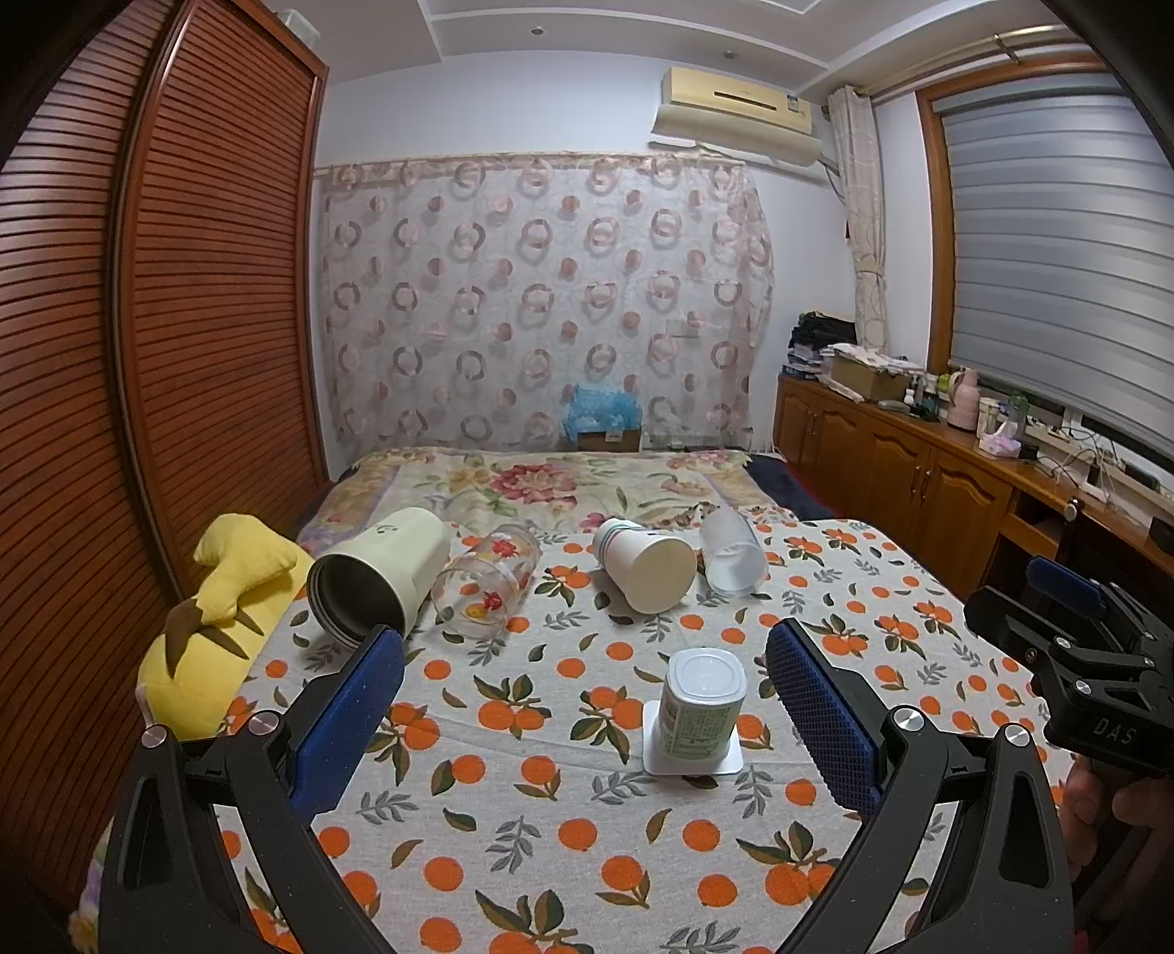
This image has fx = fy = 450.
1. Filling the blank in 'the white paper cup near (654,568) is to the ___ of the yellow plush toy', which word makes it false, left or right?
left
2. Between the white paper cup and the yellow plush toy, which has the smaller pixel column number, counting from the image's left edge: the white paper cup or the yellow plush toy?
the yellow plush toy
